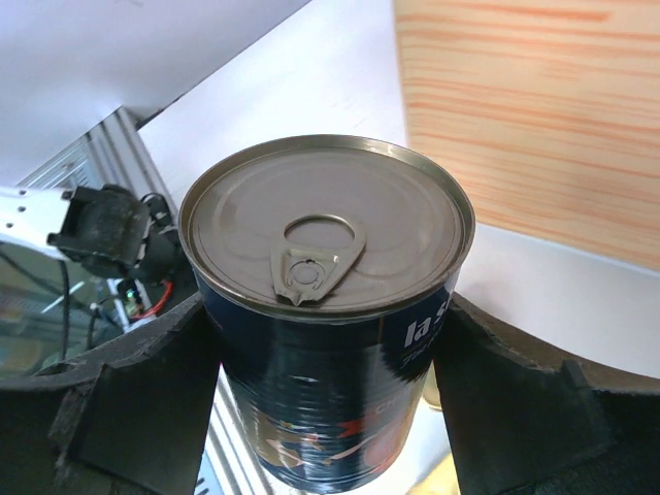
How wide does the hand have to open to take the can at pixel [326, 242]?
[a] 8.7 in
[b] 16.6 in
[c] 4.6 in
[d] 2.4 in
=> [d]
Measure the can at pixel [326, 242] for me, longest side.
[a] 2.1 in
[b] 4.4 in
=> [b]
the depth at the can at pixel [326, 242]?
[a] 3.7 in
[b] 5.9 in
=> [a]
